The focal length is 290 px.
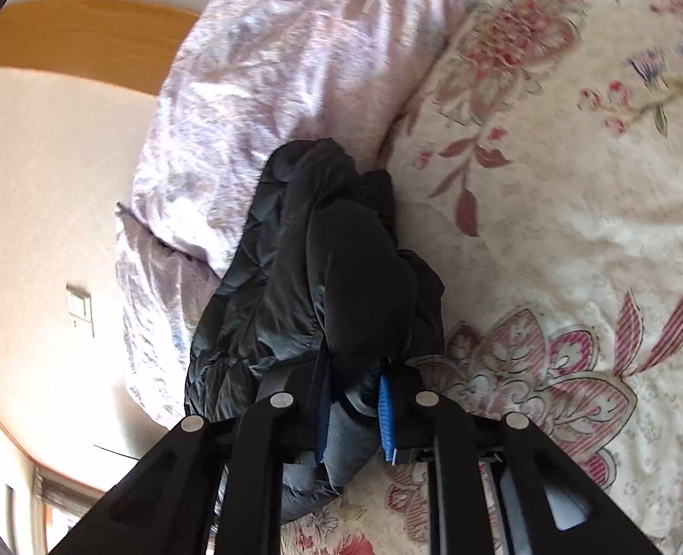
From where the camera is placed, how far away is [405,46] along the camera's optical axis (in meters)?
0.23

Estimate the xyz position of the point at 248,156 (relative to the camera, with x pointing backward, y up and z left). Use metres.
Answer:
(-0.307, 0.138, 0.108)

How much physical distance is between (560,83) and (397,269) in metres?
0.16

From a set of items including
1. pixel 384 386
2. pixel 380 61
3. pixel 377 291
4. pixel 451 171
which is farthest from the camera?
pixel 380 61

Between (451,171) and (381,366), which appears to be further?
(451,171)

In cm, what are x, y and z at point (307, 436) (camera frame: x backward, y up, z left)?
(-6.9, -4.2, 0.9)

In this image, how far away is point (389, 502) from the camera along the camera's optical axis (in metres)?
0.15

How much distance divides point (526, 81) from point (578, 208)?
0.11 m

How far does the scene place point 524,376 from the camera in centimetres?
11.0

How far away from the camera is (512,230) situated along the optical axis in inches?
5.42

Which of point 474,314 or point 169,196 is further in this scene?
point 169,196

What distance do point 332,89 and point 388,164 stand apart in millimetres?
102

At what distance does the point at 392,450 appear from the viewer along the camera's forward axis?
2.65 inches

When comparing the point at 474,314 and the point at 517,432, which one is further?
the point at 474,314

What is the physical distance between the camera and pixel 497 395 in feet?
0.39

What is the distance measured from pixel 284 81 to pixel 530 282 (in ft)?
1.00

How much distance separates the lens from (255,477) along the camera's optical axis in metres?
0.05

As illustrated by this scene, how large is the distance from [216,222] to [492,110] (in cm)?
33.0

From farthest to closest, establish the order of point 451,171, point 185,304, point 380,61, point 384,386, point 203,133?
point 185,304, point 203,133, point 380,61, point 451,171, point 384,386

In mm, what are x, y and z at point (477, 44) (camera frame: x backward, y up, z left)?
(-192, 223, -127)

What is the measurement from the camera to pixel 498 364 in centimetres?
12.5

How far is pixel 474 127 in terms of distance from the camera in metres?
0.18

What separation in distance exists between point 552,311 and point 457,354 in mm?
59
